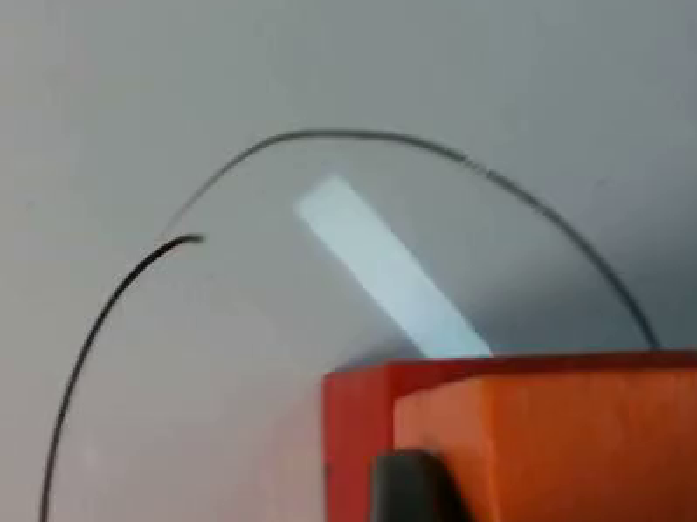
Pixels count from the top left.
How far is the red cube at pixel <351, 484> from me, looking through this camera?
It's about 186 millimetres away.
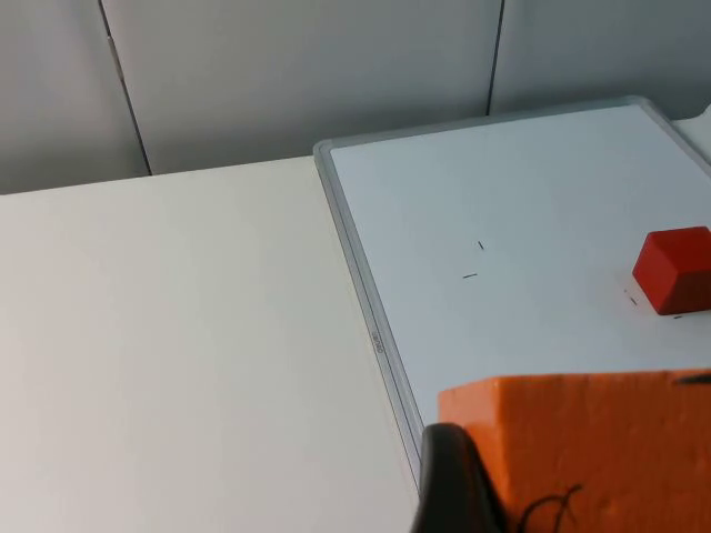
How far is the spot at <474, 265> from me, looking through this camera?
It's about 611 millimetres away.
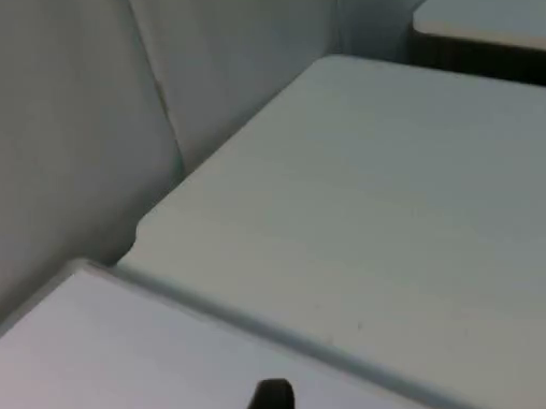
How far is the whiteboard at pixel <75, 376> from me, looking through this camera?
It's about 671 millimetres away.
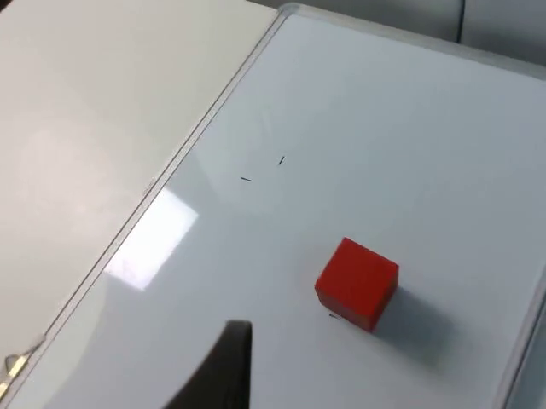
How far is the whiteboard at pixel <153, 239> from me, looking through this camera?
It's about 531 millimetres away.
